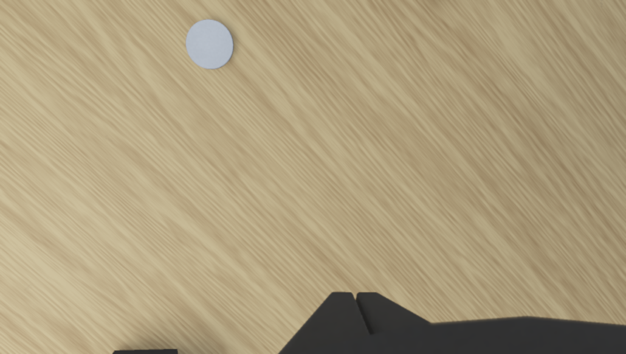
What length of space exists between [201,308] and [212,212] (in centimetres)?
5.4

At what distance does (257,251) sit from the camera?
7.20 inches

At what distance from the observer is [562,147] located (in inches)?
6.82

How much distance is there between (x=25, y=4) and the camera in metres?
0.159

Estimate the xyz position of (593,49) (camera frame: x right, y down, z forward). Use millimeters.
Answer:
(129, -59, 164)

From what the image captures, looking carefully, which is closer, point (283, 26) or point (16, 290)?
point (283, 26)

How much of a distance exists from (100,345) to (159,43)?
0.529 feet

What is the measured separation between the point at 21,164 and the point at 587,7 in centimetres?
27.4

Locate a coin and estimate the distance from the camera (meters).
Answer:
(210, 44), 0.161 meters

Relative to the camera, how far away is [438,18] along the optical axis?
0.529ft

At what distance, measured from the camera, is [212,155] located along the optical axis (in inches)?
6.81

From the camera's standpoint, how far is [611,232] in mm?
182

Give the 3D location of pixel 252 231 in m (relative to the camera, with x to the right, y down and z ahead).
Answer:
(-0.030, 0.027, 0.181)

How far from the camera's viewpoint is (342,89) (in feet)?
0.549

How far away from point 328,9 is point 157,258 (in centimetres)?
14.8

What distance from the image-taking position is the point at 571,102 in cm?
16.9

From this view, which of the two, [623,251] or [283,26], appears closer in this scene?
[283,26]
